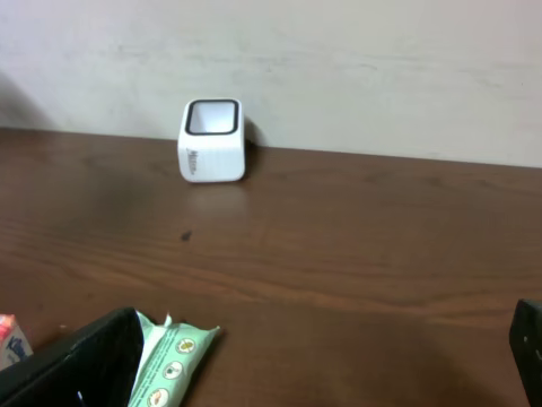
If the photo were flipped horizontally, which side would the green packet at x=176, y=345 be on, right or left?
right

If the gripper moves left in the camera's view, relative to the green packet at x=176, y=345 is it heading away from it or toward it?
toward it

